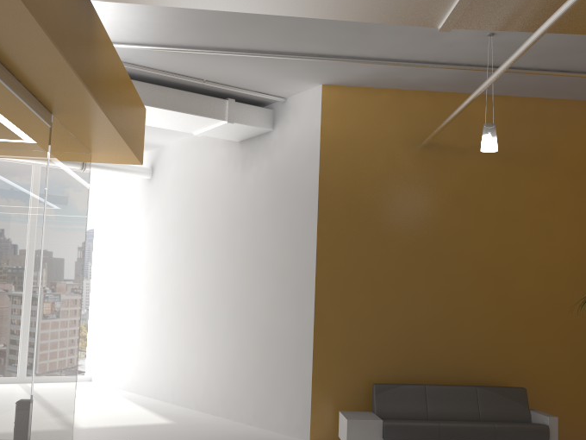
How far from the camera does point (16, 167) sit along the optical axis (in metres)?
6.09

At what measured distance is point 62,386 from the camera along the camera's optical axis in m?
7.81

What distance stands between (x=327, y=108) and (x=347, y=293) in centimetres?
238

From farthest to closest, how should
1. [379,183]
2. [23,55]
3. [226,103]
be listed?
[226,103]
[379,183]
[23,55]

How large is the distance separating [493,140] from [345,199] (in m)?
2.50

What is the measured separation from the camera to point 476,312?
9.63 m

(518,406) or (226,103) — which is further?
(226,103)

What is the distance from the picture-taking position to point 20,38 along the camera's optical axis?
5.07 metres

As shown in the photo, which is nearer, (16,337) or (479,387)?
(16,337)

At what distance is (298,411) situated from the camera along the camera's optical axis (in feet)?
31.4

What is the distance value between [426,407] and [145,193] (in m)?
7.55

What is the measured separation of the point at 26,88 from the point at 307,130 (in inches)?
176

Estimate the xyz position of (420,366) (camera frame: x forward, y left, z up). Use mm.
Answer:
(9506, -1595, -1833)

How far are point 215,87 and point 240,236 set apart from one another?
7.51 feet

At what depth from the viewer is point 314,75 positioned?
31.2ft

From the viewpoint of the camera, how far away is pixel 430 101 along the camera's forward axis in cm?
992

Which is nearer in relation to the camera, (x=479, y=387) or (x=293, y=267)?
(x=479, y=387)

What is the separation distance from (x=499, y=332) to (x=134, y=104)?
5.26m

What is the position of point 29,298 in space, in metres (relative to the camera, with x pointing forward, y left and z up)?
(6.57, 2.24, -0.67)

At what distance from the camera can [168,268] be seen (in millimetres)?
13316

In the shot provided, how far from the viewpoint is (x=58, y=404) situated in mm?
7656

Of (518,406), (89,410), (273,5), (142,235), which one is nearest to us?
(273,5)

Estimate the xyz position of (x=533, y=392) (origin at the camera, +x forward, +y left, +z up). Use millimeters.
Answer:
(9548, -3053, -2179)
